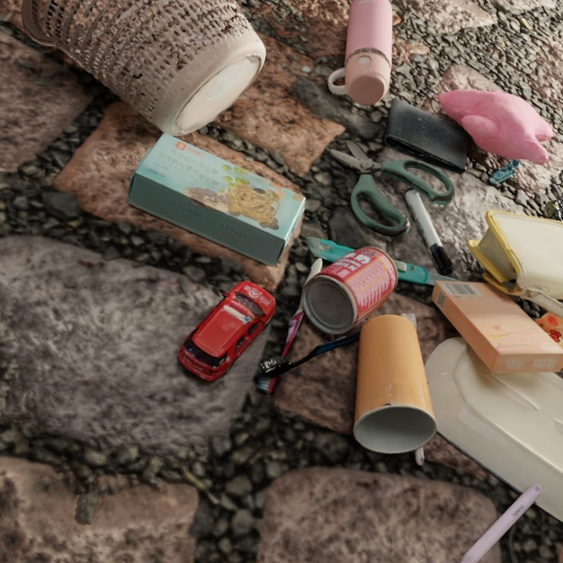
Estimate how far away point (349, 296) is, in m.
0.831
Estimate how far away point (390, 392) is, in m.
0.772
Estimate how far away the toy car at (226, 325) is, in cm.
79.5
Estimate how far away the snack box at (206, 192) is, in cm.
88.7
